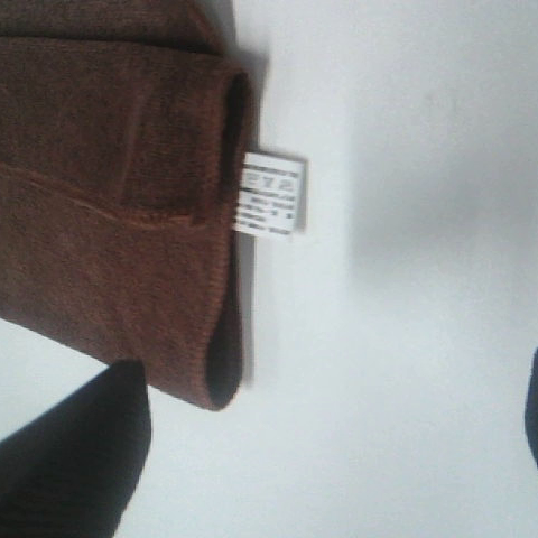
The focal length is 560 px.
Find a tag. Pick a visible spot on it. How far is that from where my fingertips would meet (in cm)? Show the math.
Where the fingertips would meet: at (331, 395), depth ≈ 12.0 cm
Tag: at (270, 194), depth ≈ 18.1 cm
Ahead = object depth − fingertip depth = 18.1 − 12.0 = 6.1 cm
Right of the fingertips ≈ -2.0 cm
Down from the fingertips ≈ -4.9 cm
Straight-line distance = √(ahead² + right² + down²) = √(6.1² + (-2.0)² + (-4.9)²) = 8.1 cm
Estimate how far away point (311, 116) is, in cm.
16.5
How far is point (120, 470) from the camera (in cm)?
10.5
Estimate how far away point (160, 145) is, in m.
0.178
